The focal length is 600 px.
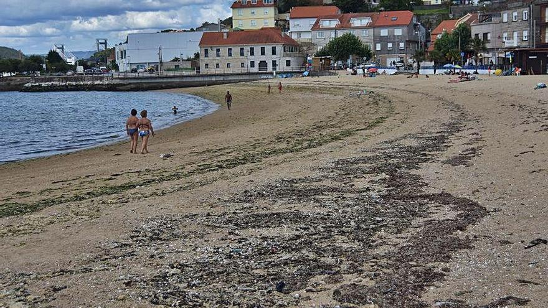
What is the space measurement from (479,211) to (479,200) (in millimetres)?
798

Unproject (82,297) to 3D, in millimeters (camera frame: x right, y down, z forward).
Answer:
(-2264, 1693, 7059)

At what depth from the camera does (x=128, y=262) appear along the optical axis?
8211mm

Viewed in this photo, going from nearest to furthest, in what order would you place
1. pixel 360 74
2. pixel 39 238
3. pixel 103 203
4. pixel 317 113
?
pixel 39 238 → pixel 103 203 → pixel 317 113 → pixel 360 74

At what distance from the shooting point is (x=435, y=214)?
9.70m

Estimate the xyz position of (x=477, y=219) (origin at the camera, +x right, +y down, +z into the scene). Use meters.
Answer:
(3.12, 1.00, 9.14)

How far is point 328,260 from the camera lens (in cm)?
785

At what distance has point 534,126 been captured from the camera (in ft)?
57.8

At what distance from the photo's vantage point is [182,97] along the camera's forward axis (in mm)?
68500

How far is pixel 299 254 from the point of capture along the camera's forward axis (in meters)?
8.16

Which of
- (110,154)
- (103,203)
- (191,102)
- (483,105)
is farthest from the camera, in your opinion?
(191,102)

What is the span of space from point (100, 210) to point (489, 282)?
25.7 ft

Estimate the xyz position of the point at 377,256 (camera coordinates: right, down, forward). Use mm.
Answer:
(1367, 1354, 7871)

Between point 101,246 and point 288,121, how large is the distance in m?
20.9

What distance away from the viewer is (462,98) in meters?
31.5

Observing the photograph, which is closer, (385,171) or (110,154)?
(385,171)

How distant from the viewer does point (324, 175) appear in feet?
44.7

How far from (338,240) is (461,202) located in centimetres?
290

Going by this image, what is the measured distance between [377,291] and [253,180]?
7.25 m

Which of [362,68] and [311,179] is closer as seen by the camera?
[311,179]

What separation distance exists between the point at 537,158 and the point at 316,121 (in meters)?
15.4

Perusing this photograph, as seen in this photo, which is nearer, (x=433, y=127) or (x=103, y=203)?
(x=103, y=203)

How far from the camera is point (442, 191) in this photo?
1130 cm
